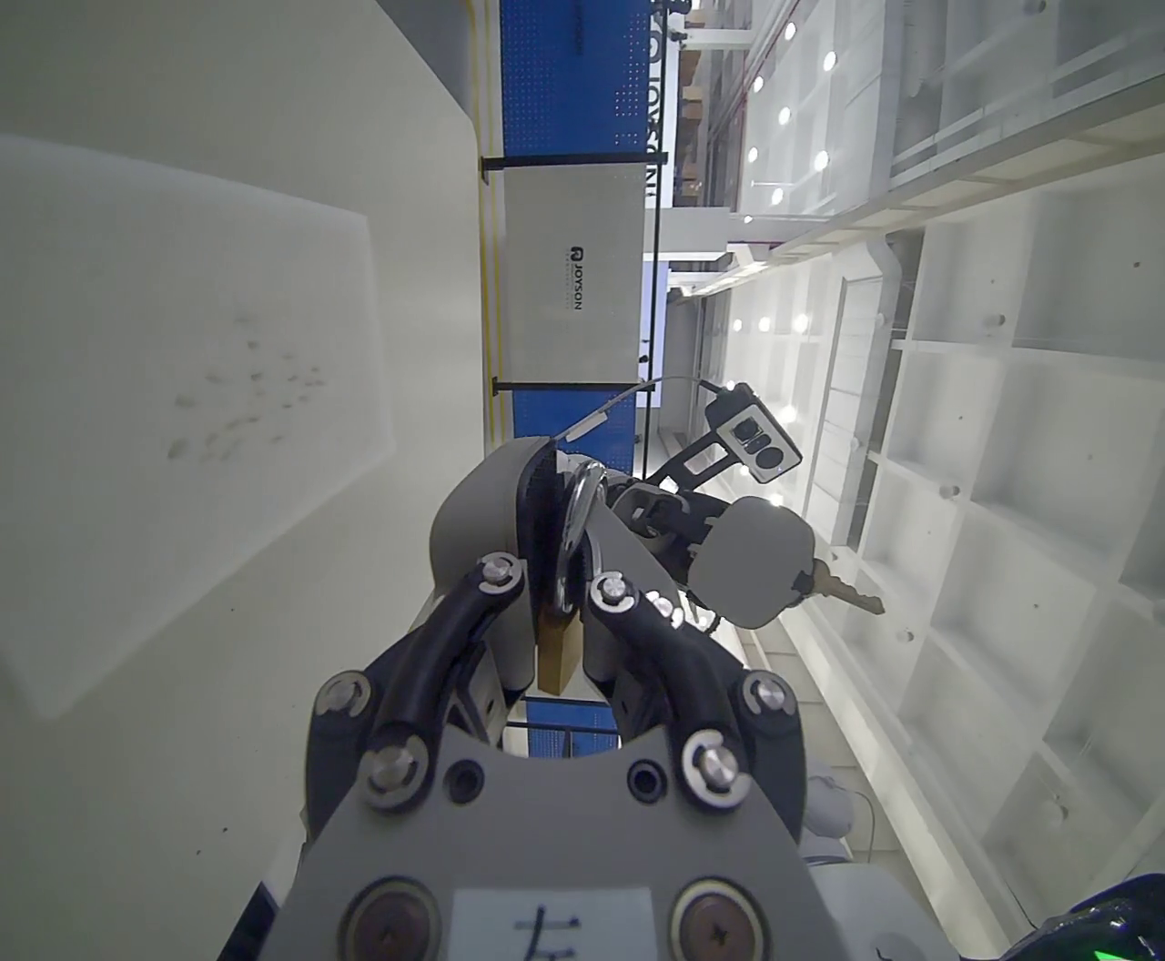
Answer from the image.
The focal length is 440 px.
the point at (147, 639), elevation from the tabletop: 0.0 centimeters
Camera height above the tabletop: 19.6 centimeters
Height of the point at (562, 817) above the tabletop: 19.6 centimeters
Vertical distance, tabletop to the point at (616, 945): 20.3 centimeters
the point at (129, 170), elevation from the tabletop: 0.0 centimeters
